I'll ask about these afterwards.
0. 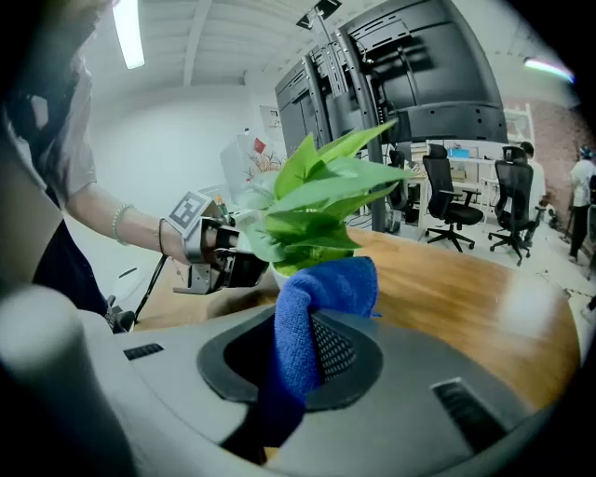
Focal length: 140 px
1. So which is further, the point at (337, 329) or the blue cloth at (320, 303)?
The blue cloth at (320, 303)
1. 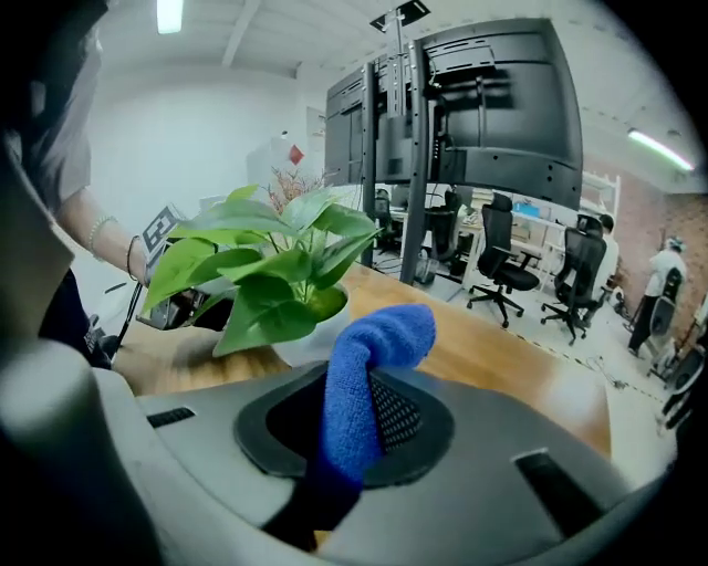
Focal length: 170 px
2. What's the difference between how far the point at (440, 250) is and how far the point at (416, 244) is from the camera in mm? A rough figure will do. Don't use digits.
Nine hundred ninety millimetres
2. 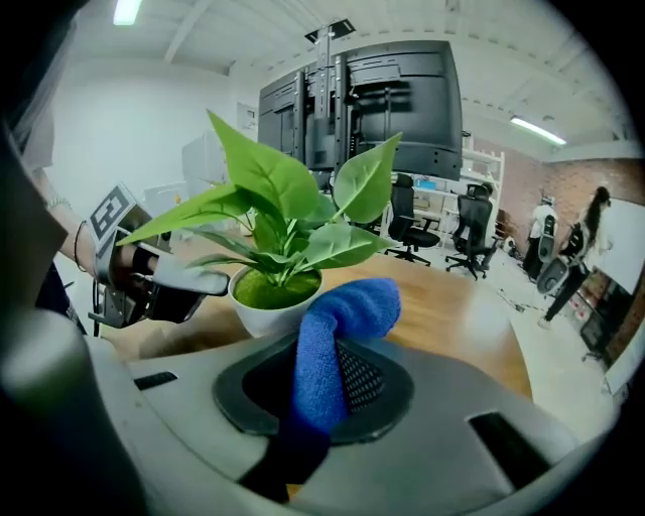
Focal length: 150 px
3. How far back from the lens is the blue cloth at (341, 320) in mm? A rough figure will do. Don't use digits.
One hundred millimetres
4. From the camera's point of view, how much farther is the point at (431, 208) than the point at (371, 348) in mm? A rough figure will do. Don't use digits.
Two thousand four hundred ninety-three millimetres
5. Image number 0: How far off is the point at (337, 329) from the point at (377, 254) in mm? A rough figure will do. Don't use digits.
Two hundred thirty-seven millimetres
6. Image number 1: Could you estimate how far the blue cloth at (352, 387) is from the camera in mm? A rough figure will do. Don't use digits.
Eighty-two millimetres
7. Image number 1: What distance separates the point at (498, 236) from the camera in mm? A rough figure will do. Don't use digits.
One thousand two hundred ninety-nine millimetres
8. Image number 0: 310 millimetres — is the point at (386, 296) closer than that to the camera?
Yes
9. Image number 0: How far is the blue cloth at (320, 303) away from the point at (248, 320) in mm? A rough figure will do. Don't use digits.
Fifty-three millimetres
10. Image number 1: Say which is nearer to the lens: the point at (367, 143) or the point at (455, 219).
The point at (367, 143)
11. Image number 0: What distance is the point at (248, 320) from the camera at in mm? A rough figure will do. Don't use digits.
Seventy-five millimetres
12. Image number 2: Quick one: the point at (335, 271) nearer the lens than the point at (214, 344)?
No
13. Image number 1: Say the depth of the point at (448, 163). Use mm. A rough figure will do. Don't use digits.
Four hundred nineteen millimetres
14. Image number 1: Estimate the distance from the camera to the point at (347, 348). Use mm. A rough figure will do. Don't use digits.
Ninety-seven millimetres
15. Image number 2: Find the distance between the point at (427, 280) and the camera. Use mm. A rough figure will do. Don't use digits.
Two hundred ninety-one millimetres
